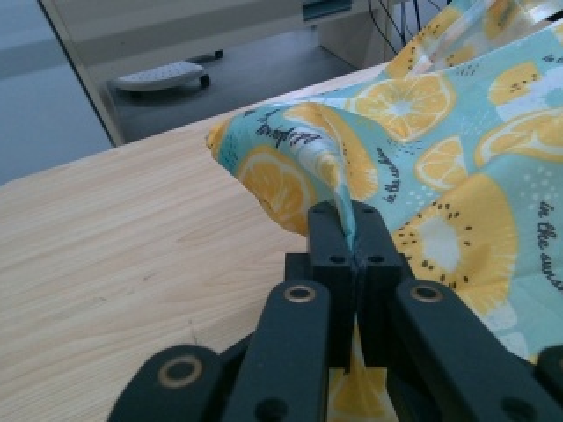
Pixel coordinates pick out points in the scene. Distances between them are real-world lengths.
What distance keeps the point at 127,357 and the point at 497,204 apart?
0.781 ft

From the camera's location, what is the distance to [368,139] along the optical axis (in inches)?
6.40

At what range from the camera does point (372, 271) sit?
7.8 cm

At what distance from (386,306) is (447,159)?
10.0 cm

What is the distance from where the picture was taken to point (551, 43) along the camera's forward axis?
16.4cm

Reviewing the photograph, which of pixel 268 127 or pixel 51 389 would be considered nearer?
pixel 268 127

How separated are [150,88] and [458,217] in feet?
6.07

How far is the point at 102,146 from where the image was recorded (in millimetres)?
1355

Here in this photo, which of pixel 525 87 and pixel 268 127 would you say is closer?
pixel 268 127

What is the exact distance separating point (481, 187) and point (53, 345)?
284mm

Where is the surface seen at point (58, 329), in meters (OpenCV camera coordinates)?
(-0.157, 0.084, 0.277)

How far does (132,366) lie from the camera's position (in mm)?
250

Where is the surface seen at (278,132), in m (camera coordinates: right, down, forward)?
(-0.001, -0.026, 0.127)

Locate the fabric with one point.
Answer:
[456,176]

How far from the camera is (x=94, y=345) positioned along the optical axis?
10.39 inches

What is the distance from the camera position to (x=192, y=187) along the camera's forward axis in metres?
0.38

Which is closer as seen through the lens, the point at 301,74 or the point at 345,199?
the point at 345,199

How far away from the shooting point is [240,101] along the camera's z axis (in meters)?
1.70
